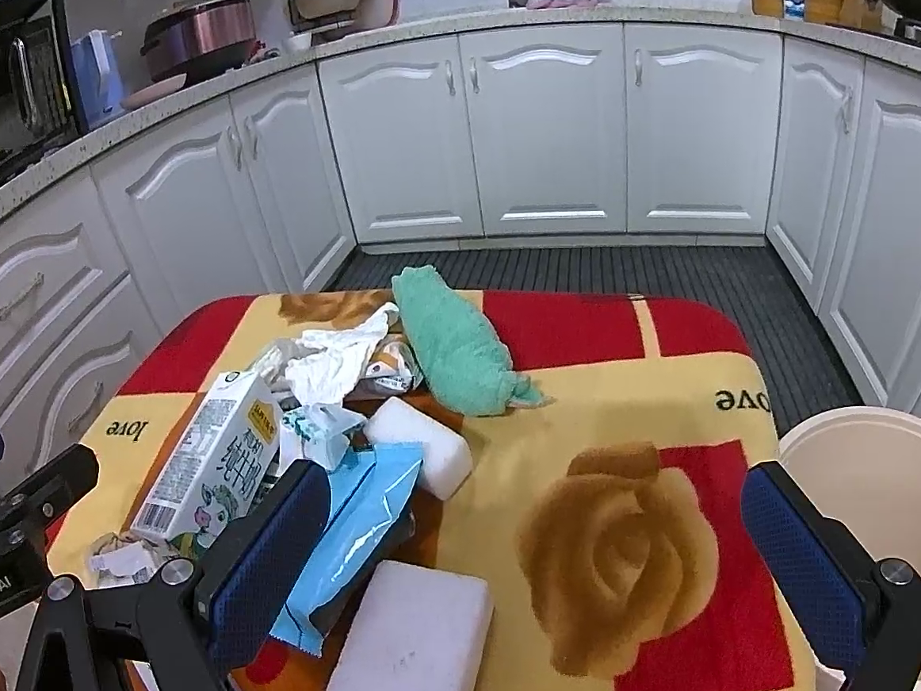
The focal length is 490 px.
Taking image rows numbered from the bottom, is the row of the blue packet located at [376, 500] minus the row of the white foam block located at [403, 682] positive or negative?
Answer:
positive
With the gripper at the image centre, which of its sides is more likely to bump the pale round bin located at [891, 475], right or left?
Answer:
right
